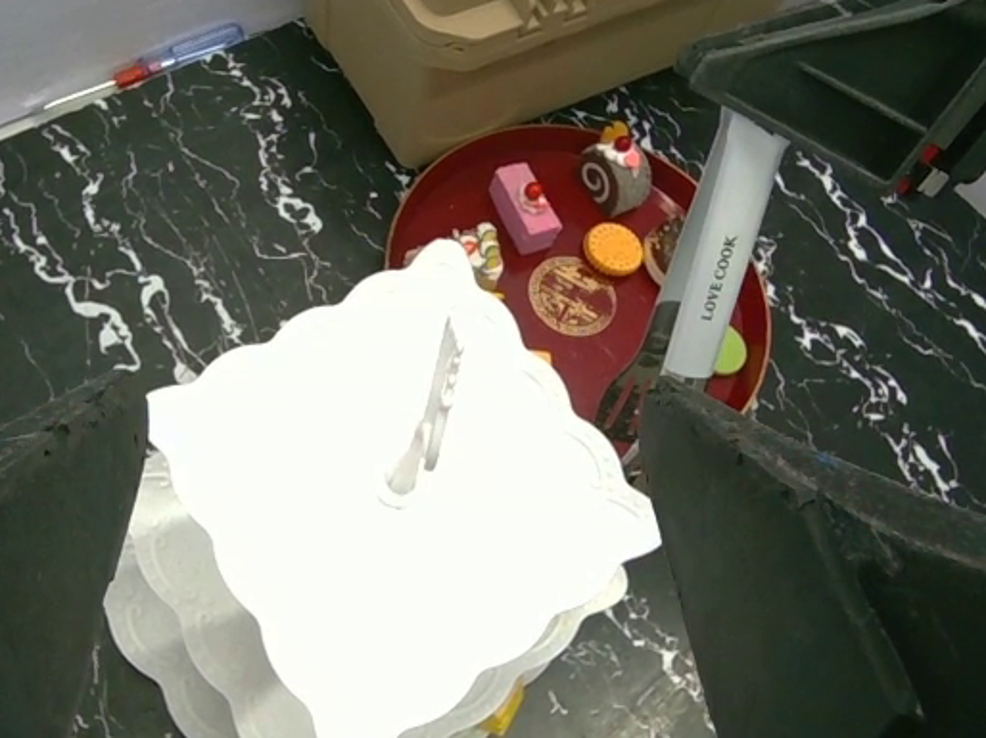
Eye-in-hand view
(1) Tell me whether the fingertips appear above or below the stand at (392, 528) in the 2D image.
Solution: above
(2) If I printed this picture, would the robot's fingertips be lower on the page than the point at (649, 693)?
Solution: no
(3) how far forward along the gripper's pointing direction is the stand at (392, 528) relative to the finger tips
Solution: 0.042 m
